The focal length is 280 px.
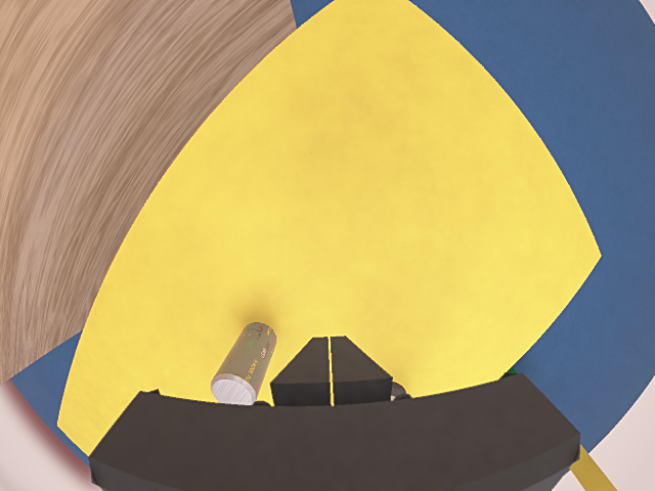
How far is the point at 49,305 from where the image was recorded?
56.7cm

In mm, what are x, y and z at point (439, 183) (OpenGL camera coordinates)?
(147, 81, -343)

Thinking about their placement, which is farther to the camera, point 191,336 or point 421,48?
point 191,336

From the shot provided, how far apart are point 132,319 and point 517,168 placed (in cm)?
66.2

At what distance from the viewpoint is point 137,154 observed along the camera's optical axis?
22.95 inches

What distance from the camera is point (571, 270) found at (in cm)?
36.1

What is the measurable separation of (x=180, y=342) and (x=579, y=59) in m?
2.48

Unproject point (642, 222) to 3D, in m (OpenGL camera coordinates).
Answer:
(2.542, 0.186, -1.222)

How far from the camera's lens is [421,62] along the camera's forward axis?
0.31 m

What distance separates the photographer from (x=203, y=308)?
38.3 centimetres

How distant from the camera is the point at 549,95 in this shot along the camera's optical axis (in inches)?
43.85

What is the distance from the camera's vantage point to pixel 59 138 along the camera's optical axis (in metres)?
0.32

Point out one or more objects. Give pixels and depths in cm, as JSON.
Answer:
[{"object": "can", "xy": [245, 366], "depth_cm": 27.6}]

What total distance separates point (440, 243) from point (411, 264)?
1.91 inches

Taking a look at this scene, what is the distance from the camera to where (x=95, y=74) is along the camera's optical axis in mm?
294

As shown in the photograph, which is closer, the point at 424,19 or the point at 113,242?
the point at 424,19

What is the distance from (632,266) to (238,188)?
276.5 centimetres

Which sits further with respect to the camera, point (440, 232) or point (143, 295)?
point (143, 295)
